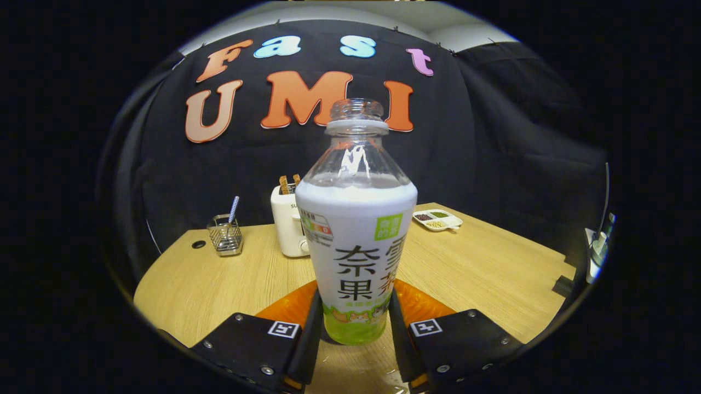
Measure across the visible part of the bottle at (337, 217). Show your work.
Real size: about 5.1 cm
Edge pixels: (297, 207), (406, 234)
Size in pixels = sqrt((406 - 297)^2 + (234 - 207)^2) = 112 px
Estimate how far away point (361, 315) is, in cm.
9.7
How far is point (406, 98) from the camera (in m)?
0.655
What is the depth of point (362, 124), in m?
0.075
